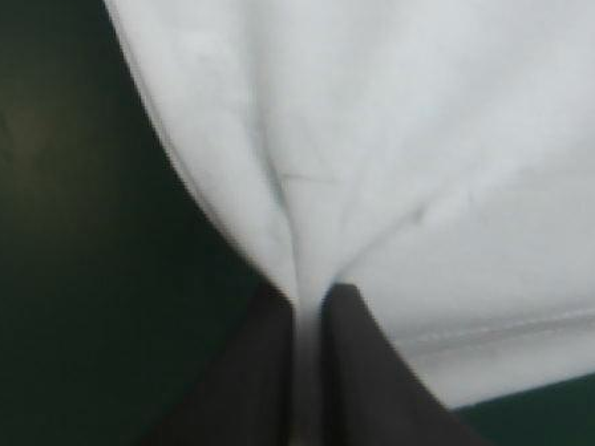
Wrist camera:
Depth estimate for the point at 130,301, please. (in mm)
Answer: ~218 mm
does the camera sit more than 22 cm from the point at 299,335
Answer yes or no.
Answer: no
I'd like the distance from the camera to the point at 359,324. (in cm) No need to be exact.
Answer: ~10 cm
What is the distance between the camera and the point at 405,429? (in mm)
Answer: ~75 mm
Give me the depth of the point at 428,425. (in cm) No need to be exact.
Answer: ~8 cm
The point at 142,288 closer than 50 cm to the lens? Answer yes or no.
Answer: yes
